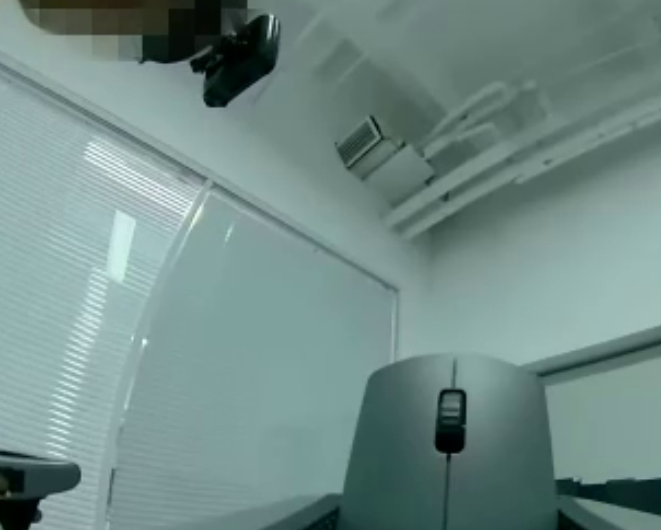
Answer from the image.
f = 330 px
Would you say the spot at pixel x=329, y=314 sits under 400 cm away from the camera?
yes
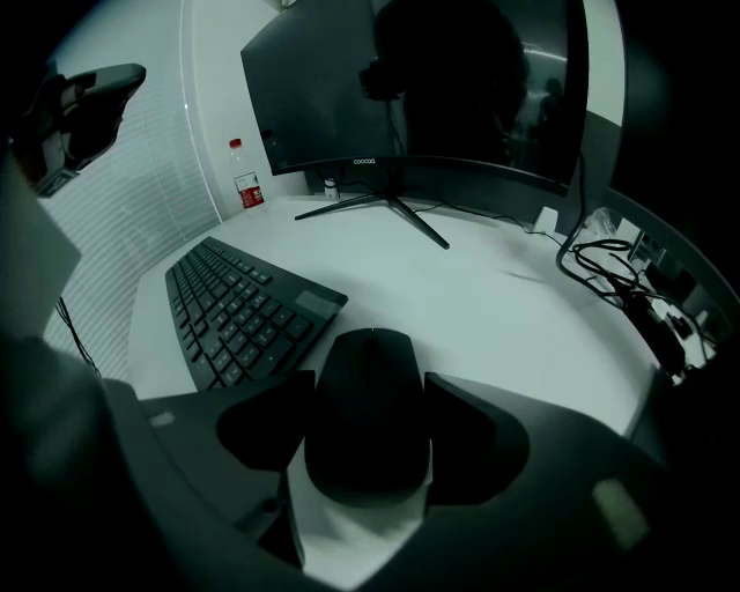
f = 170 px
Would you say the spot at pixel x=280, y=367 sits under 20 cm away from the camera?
yes
